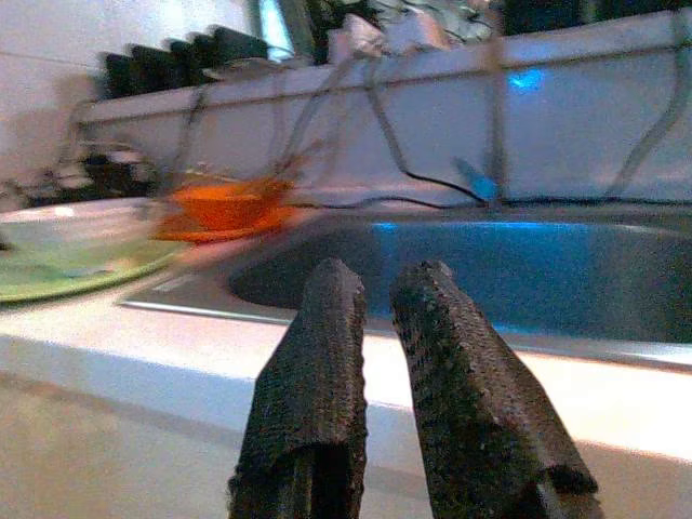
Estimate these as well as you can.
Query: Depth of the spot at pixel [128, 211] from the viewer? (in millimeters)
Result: roughly 415 millimeters
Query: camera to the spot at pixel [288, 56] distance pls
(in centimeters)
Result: roughly 79.4 centimeters
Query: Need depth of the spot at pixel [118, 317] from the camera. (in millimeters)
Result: roughly 325 millimeters
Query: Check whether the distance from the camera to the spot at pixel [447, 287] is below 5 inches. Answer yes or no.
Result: yes
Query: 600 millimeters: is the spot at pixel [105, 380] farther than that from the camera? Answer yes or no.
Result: no
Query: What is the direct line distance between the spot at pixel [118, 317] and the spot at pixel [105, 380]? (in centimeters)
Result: roughly 7.1 centimeters
